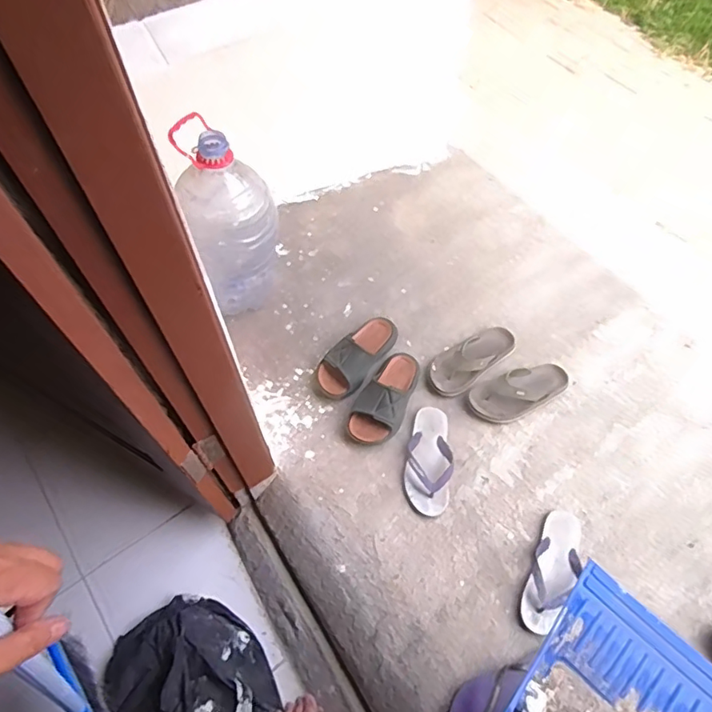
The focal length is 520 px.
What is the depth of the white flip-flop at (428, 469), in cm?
116.7
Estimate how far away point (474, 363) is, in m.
1.29
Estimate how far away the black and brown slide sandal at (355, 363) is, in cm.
128.6
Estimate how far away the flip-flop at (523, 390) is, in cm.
127.1
